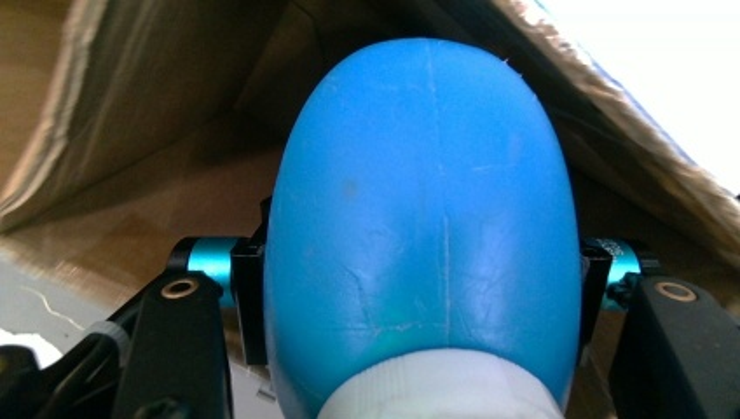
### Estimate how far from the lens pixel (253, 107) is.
224 mm.

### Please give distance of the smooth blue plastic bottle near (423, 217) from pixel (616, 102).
39 mm.

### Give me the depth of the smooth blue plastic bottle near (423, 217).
64 mm.

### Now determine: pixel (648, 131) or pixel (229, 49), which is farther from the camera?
Pixel (229, 49).

